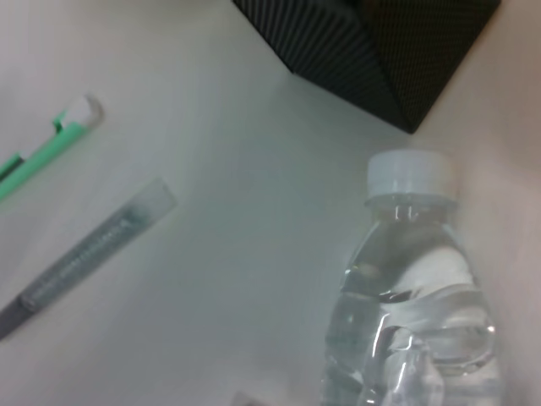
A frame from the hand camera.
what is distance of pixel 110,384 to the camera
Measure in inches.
10.1 inches.
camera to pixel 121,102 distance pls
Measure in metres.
0.290 metres.
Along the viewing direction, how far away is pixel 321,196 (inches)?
9.3 inches.
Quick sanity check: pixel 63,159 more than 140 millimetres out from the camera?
Yep.
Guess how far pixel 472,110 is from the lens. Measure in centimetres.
22.0 centimetres.
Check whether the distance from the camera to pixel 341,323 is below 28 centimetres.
Yep.
